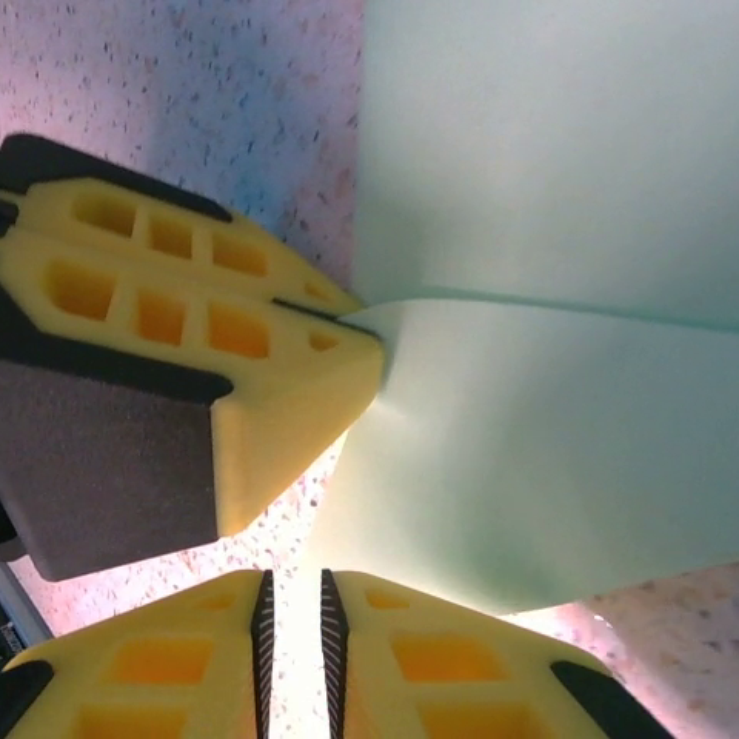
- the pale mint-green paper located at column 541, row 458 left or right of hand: right
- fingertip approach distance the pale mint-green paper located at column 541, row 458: 1cm
